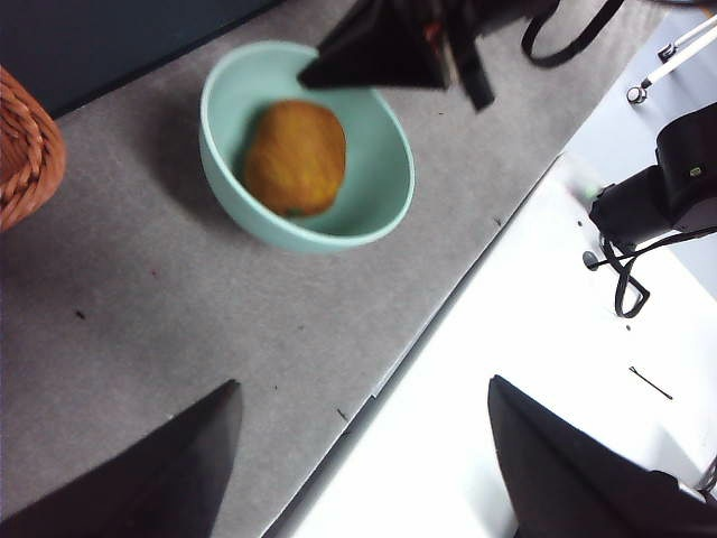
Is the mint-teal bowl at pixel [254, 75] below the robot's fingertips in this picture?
No
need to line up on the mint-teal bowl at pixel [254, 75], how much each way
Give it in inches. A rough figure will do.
Left 3 inches, up 3 inches
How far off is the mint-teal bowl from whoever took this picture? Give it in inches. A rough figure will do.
Roughly 11 inches
